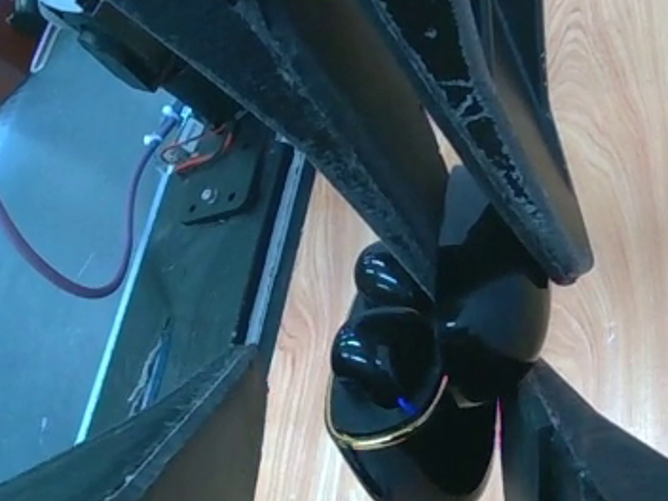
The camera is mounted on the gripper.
depth of point (581, 67)
[1] 16 in [2] 7 in [3] 24 in [4] 10 in
Answer: [1]
Compute the depth of point (646, 350) in camera coordinates.
[1] 4 in [2] 12 in [3] 2 in [4] 7 in
Answer: [2]
Need depth of point (543, 200) from the camera.
[1] 3 in [2] 4 in
Answer: [2]
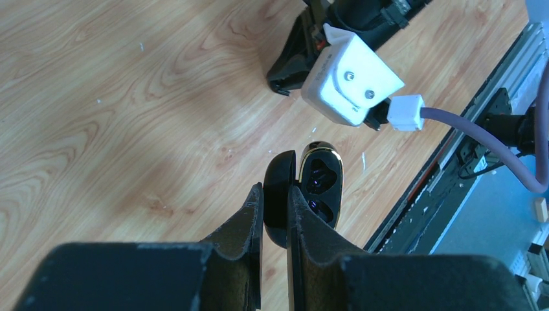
depth of point (24, 167)
[1] 9 in [2] 6 in
Answer: [1]
Compute the depth of point (178, 225) in camera coordinates.
[1] 12 in [2] 22 in
Answer: [1]
Need depth of point (400, 184) from the camera.
[1] 35 in [2] 19 in
Answer: [2]
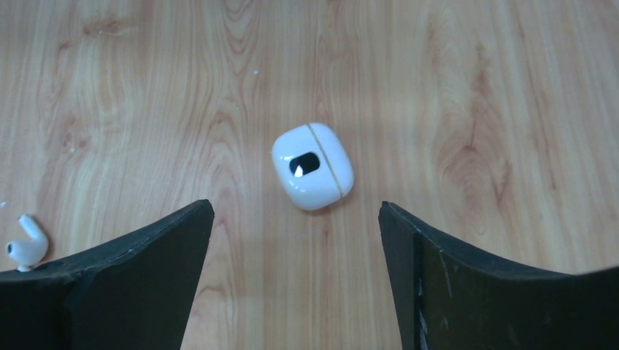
depth of point (31, 139)
[1] 4 in [2] 8 in
Answer: [2]
Compute the depth of point (490, 144) in camera coordinates.
[1] 16 in [2] 9 in
Answer: [2]
Need depth of point (255, 143) from the camera.
[1] 9 in [2] 4 in
Answer: [1]
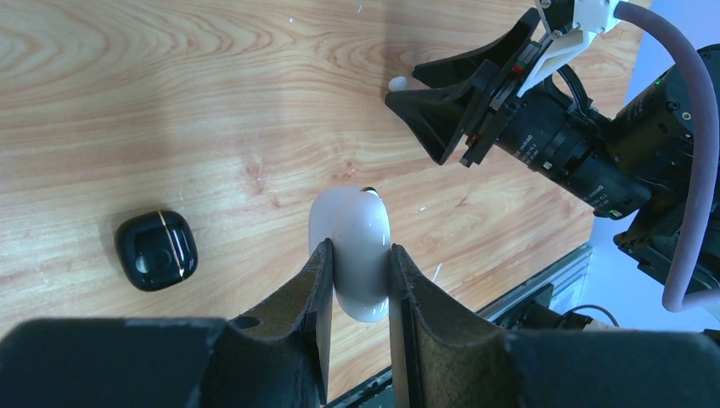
depth of point (625, 273)
[1] 133 in [2] 67 in [3] 34 in
Answer: [3]
Compute the depth of point (34, 99) in camera coordinates.
[1] 8 in [2] 1 in [3] 2 in [4] 4 in
Answer: [1]
Need depth of point (390, 261) from the camera.
[1] 5 in [2] 9 in
Answer: [1]
